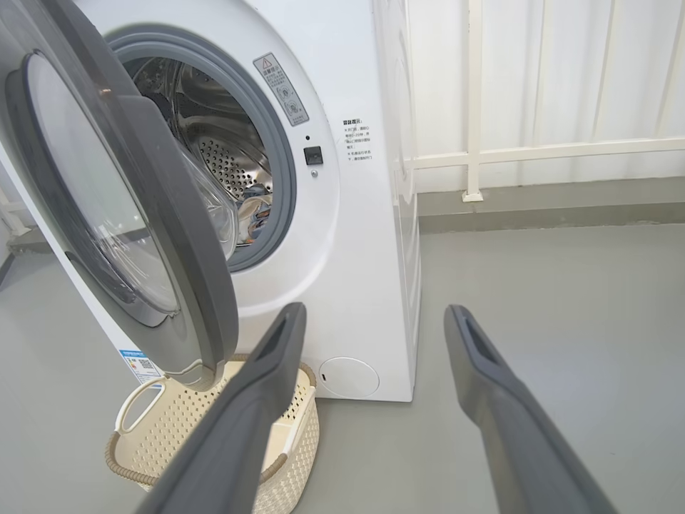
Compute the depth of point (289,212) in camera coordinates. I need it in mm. I'd say 491 millimeters.
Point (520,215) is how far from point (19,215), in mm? About 2108 millimeters.
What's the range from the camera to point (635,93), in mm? Estimated at 1021 millimeters.
